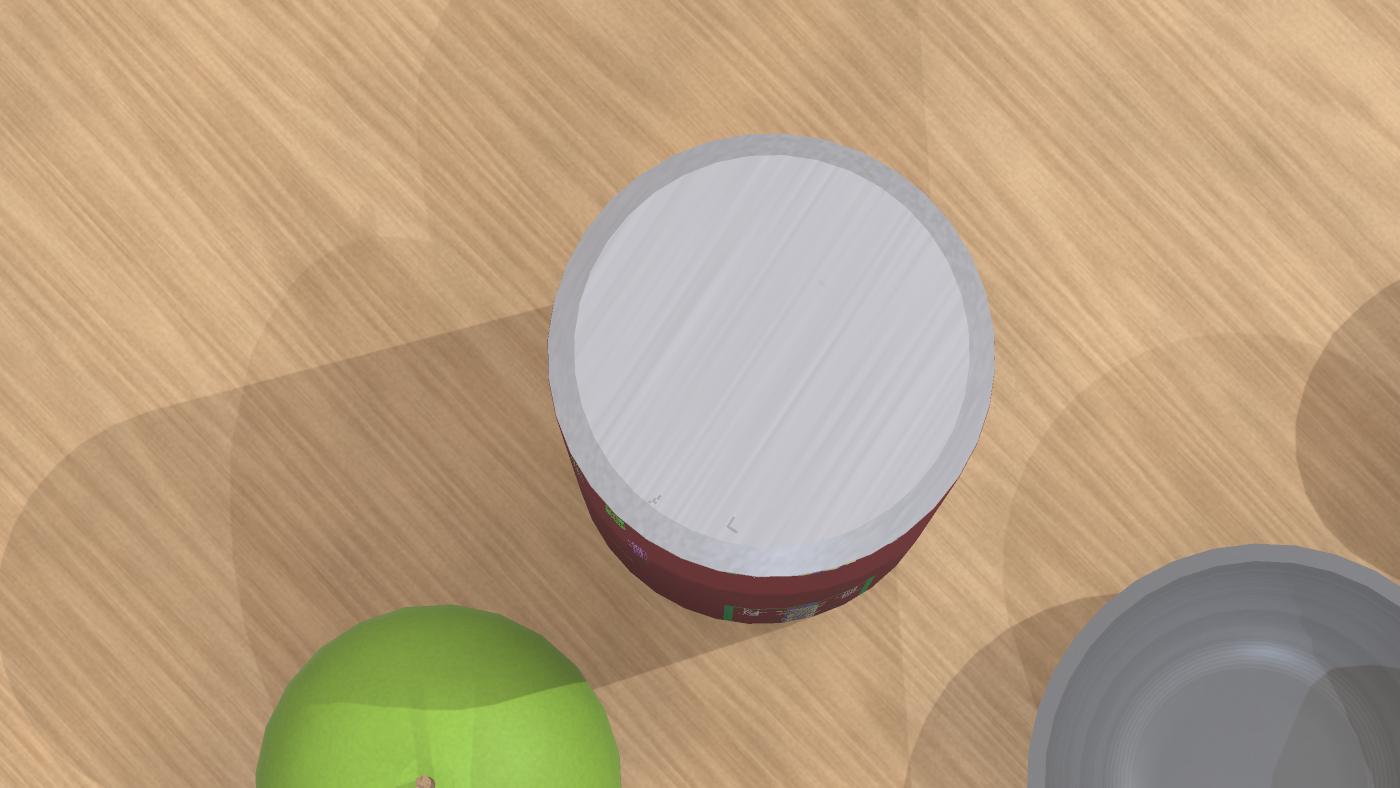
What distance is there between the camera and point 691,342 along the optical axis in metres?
0.558

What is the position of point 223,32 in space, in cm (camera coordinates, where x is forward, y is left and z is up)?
(68.8, 8.6, 6.5)

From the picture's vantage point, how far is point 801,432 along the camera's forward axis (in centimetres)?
55.6

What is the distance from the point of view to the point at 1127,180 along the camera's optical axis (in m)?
0.684

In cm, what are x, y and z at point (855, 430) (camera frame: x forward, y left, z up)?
(55.6, -2.3, -0.5)

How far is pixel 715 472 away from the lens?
21.86 inches

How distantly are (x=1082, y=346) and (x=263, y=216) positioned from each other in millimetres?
149

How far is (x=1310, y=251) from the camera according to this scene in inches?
26.87

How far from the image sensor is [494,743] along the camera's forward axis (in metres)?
0.617

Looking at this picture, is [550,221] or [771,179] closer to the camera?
[771,179]

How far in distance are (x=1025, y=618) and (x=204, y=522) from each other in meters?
0.147

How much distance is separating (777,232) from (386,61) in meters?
0.149

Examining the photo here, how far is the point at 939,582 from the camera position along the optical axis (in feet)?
2.216

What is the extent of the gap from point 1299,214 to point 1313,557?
0.069 metres

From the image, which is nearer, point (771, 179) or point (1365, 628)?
point (771, 179)

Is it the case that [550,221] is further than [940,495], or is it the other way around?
[550,221]

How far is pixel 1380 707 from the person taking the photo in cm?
66.5

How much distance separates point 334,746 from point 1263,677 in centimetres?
16.6

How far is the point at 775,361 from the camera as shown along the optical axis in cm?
55.7

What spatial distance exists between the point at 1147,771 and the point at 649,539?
14.6cm

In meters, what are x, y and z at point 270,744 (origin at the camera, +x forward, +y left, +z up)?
(0.632, 0.071, -0.058)
